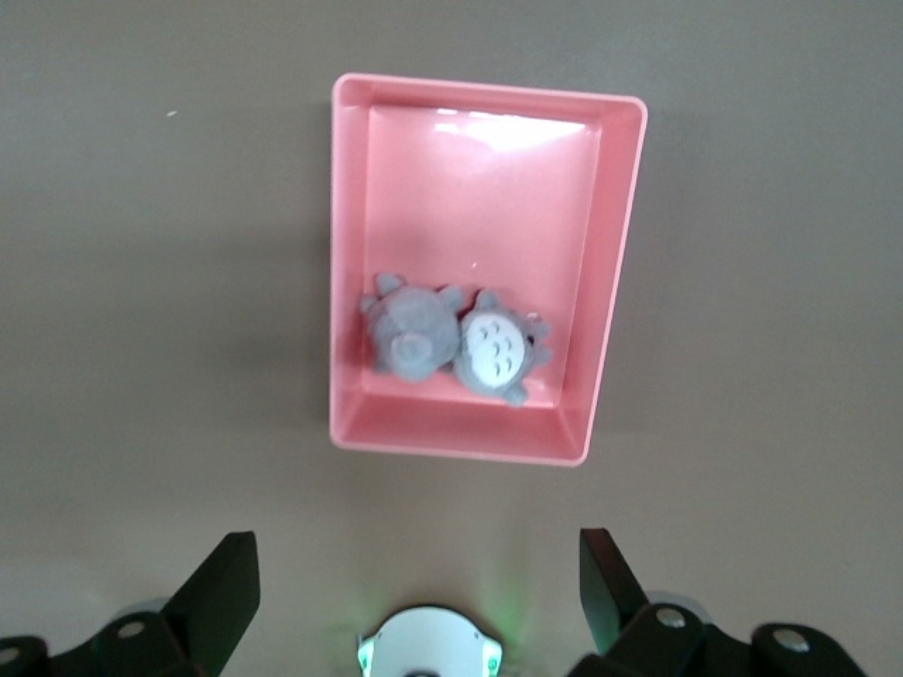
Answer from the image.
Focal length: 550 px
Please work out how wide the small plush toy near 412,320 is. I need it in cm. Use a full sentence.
The true width of the small plush toy near 412,320 is 9.2 cm.
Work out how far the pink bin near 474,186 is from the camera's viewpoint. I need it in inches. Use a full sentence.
The pink bin near 474,186 appears at a camera distance of 20.8 in.
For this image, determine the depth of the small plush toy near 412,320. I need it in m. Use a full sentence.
Relative to the camera, the small plush toy near 412,320 sits at a depth of 0.502 m.
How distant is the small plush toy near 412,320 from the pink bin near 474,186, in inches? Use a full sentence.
The pink bin near 474,186 and the small plush toy near 412,320 are 5.7 in apart.
